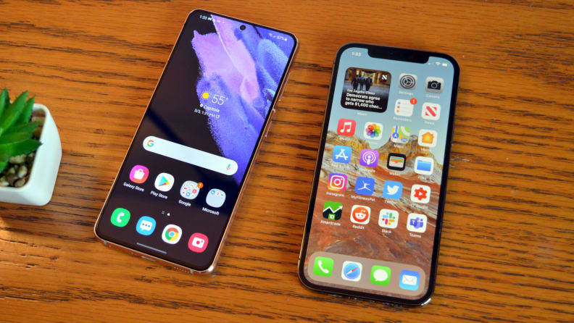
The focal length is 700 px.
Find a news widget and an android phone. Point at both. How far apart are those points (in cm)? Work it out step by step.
News widget: pixel (366, 90), depth ≈ 41.2 cm
Android phone: pixel (196, 143), depth ≈ 40.3 cm
Offset in the image plane ≈ 10.4 cm
Depth offset = 41.2 - 40.3 = 0.9 cm
Distance = √(offset in the image plane² + depth offset²) = √(10.4² + 0.9²) = 10.4 cm
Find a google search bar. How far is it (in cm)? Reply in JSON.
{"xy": [190, 155], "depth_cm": 40.1}
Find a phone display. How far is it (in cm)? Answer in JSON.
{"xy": [382, 174], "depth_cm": 39.8}
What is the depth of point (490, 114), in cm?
41.9
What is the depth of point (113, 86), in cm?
42.7
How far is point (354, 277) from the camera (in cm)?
38.1
